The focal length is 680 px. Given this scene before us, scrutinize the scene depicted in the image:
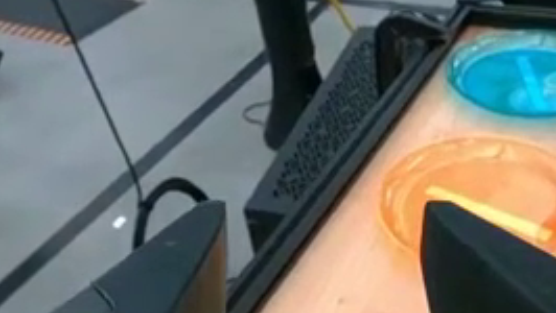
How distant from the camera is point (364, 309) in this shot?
1.480 ft

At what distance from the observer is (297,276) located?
1.586 ft

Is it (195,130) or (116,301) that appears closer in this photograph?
(116,301)

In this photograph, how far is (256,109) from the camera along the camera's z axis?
7.702ft

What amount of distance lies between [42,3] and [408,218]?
336.2cm

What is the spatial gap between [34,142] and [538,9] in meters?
2.006

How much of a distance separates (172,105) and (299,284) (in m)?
2.038

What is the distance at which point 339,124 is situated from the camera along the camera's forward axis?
1049 millimetres

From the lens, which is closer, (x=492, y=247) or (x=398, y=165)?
(x=492, y=247)

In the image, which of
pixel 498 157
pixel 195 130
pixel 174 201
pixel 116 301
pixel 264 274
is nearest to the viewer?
pixel 116 301

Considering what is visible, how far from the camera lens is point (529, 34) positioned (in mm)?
705

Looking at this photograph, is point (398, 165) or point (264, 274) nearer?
point (264, 274)

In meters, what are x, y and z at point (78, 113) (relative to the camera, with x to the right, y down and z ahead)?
(-0.743, -0.160, 2.499)

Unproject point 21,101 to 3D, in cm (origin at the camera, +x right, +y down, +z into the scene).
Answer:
(-101.0, -21.9, 263.8)

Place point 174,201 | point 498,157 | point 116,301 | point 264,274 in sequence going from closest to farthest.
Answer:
point 116,301 → point 264,274 → point 498,157 → point 174,201

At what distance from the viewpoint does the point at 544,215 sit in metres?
0.499

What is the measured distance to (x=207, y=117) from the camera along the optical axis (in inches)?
92.69

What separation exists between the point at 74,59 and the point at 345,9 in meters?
1.198

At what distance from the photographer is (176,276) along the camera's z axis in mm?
79

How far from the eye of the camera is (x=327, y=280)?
1.569 ft

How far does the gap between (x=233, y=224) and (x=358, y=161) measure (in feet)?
4.393

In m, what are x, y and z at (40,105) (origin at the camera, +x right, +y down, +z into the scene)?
(-0.922, -0.200, 2.603)

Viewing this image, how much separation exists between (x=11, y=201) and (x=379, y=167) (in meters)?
1.799
